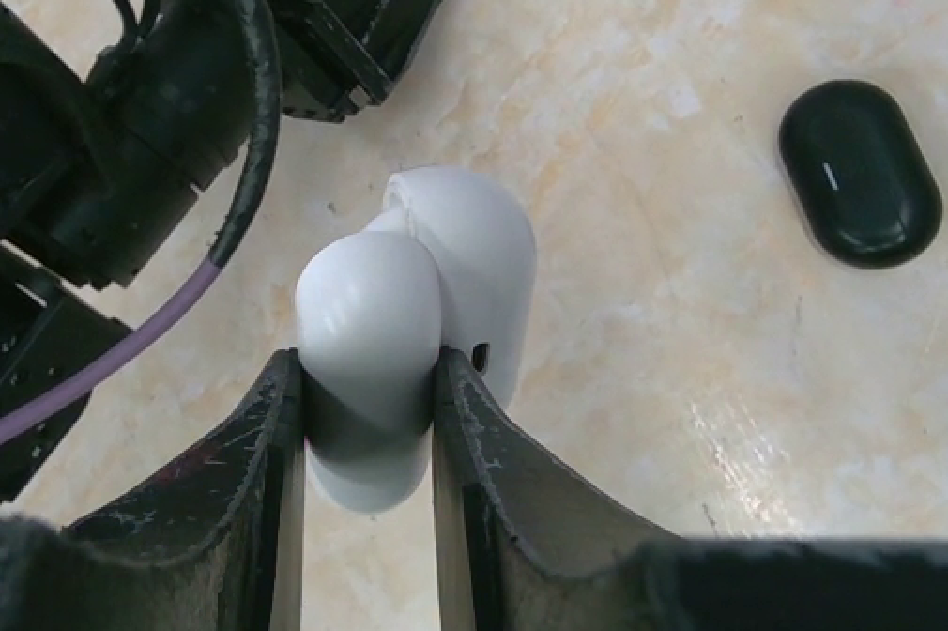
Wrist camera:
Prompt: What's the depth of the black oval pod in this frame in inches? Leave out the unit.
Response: 10.6

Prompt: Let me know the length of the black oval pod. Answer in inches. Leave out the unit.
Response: 2.6

